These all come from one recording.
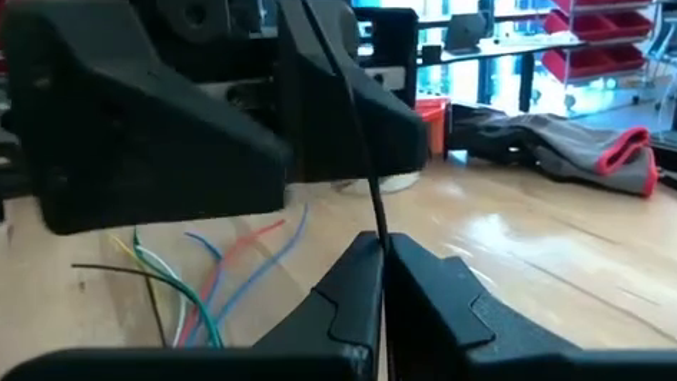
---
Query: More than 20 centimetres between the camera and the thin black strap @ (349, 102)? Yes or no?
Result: no
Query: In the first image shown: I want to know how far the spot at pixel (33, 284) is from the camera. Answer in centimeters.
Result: 31.3 centimetres
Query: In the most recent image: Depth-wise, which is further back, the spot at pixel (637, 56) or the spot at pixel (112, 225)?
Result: the spot at pixel (637, 56)
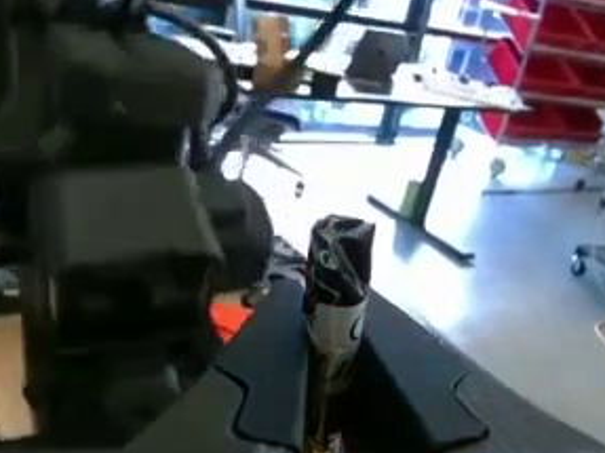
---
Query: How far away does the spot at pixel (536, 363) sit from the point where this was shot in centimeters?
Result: 267.8 centimetres
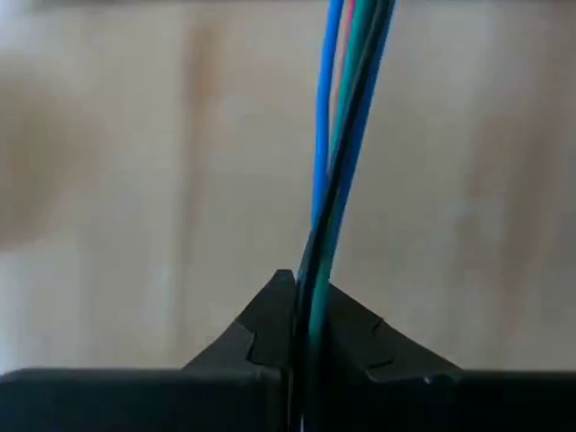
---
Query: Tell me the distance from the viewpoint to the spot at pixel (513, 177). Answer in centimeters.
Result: 12.1 centimetres
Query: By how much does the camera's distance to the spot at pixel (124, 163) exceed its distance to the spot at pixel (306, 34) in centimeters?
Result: 2.4 centimetres
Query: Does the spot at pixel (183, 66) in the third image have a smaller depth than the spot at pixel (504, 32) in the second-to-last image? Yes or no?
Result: yes
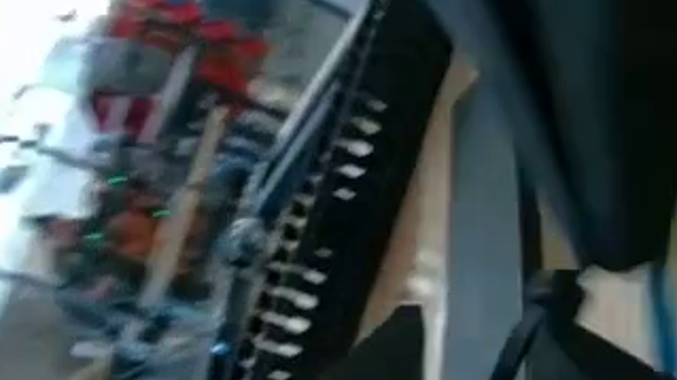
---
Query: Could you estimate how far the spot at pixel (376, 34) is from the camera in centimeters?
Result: 41.2 centimetres
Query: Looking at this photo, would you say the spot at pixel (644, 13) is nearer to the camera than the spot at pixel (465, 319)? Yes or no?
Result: yes
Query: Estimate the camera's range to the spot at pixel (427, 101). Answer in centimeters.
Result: 40.4 centimetres
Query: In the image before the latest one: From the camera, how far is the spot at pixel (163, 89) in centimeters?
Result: 13.8 centimetres
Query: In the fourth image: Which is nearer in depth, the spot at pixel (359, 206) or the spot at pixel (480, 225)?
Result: the spot at pixel (480, 225)
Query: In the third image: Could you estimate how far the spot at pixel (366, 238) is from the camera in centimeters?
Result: 13.4 centimetres
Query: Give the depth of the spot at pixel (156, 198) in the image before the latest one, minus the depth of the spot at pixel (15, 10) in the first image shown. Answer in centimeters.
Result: 4.8 centimetres
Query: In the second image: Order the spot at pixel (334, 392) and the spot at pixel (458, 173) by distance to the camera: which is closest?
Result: the spot at pixel (334, 392)
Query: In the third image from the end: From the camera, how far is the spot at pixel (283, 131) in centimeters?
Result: 386.3 centimetres
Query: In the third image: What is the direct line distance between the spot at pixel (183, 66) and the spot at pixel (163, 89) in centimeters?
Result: 1.1 centimetres
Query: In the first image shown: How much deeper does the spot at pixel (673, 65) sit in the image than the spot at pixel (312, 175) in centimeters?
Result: 339.3 centimetres
